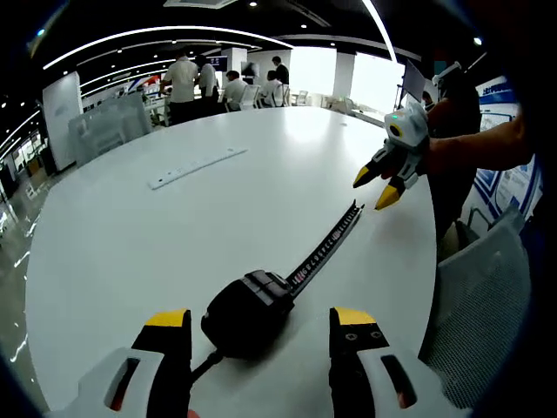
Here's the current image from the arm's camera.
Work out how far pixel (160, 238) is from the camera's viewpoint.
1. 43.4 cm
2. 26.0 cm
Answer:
2.
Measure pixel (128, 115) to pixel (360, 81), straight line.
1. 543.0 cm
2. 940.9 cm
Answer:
1.
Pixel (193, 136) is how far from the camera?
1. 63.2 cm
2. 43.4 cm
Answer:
1.
